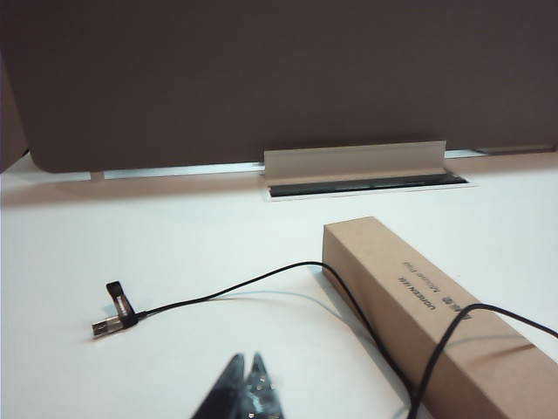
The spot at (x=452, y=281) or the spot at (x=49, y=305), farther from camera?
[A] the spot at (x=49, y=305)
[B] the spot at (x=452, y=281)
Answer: A
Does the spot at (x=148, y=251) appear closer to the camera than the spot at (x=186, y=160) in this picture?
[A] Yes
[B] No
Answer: A
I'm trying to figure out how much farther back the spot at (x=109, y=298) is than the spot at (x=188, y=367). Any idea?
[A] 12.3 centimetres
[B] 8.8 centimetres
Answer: B
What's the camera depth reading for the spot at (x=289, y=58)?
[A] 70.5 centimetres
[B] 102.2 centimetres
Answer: A
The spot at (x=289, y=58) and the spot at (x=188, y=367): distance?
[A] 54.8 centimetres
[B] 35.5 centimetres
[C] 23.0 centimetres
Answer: A
